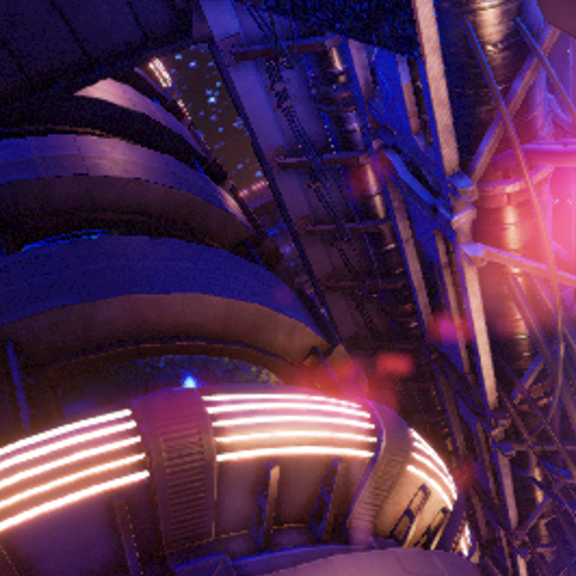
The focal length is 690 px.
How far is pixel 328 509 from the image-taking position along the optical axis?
6723 millimetres

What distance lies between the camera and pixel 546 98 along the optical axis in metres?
8.38

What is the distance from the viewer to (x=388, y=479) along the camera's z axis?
725 centimetres

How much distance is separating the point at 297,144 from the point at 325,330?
139 inches

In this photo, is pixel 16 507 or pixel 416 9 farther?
pixel 416 9

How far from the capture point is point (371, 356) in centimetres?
1623

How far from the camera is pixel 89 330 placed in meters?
8.64

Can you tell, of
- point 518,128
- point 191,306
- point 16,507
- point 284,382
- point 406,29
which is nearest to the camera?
point 16,507

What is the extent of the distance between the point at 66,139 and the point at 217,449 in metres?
7.12

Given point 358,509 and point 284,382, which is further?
point 284,382

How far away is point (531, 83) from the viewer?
7.39 m

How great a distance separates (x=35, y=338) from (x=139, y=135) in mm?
6482

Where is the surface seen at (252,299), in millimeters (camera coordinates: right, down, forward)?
(-392, 198, 9457)

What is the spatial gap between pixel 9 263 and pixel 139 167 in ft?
9.96

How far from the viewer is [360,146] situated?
1162 centimetres

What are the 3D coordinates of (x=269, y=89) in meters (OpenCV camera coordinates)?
(-0.17, -3.09, 11.58)

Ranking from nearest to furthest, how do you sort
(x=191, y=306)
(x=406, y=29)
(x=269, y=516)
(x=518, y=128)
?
(x=269, y=516), (x=406, y=29), (x=518, y=128), (x=191, y=306)

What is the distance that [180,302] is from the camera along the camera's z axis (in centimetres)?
895

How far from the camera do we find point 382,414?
289 inches

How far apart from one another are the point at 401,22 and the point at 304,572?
520 cm

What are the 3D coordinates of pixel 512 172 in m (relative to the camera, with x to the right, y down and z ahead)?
(2.84, -1.44, 8.45)

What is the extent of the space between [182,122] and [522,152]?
1120 cm
